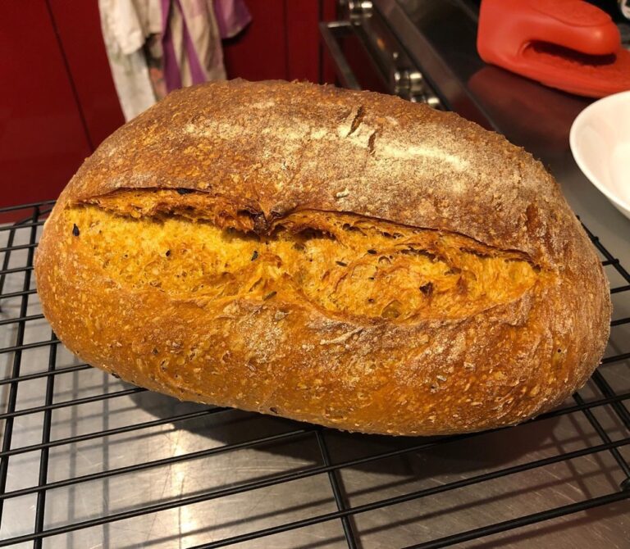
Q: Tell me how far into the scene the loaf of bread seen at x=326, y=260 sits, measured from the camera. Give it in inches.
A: 15.4 inches
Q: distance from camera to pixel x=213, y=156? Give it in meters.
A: 0.397 meters
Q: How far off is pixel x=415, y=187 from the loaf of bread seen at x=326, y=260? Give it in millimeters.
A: 53 millimeters
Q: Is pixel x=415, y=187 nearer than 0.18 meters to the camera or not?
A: no
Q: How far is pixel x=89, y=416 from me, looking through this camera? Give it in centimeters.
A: 44.6 centimeters
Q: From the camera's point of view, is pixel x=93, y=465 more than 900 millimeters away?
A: no
